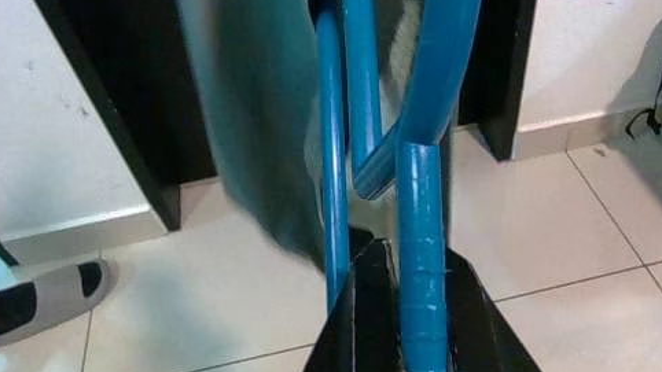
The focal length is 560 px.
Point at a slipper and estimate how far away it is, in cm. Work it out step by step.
Location: (63, 293)
Opposite edges: (35, 278), (52, 326)
Span in the image = √((52 - 35)² + (326 - 278)²) = 51 px
Physical span ≈ 10.1 cm
Depth = focal length × physical span / span in the image = 560 × 10.1 / 51 = 110.9 cm
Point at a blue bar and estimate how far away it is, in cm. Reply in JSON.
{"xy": [418, 169], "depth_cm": 7.7}
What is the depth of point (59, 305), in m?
1.079
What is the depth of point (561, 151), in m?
1.266
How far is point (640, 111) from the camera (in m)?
1.229
